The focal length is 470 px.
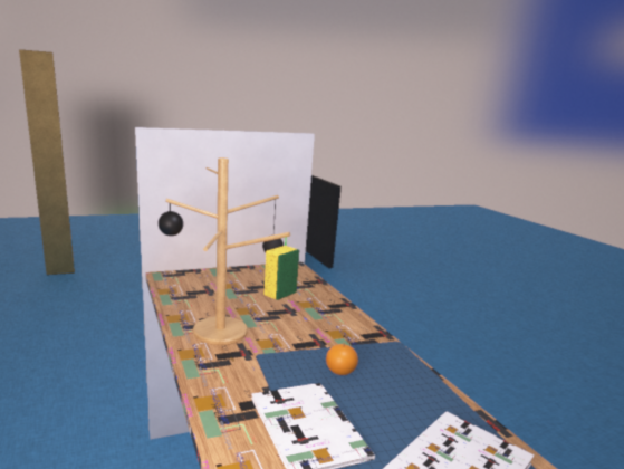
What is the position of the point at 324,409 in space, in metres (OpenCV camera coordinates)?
(0.023, 0.331, 0.860)

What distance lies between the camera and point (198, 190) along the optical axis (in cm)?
149.2

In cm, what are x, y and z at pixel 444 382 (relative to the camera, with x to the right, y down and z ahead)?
(28.7, 32.2, 101.1)

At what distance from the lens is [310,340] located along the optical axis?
3.745 ft

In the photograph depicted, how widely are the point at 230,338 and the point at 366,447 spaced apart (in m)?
0.437

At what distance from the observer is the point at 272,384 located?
3.078 ft

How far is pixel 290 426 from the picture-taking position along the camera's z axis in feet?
2.636

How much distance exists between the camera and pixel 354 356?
0.981 m

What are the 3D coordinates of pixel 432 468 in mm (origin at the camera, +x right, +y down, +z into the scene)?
(190, 371, 726)

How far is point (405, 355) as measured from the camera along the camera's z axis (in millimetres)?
1108

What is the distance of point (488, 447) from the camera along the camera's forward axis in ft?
2.590

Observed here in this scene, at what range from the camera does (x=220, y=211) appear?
3.426ft

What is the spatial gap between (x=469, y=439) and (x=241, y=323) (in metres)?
0.593

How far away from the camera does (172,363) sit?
3.231 ft
